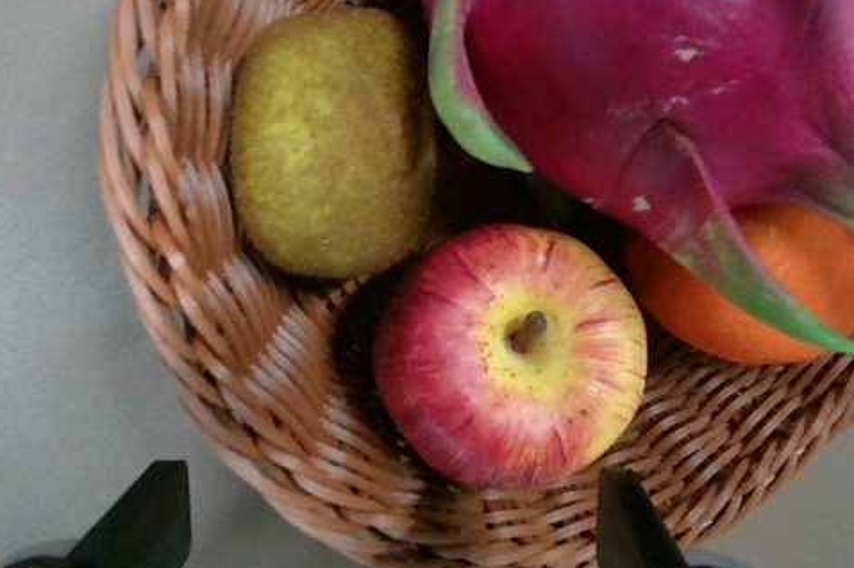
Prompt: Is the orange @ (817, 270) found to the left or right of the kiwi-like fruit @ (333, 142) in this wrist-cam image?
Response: Right.

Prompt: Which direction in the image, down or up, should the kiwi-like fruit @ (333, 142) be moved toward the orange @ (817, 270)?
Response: Down.

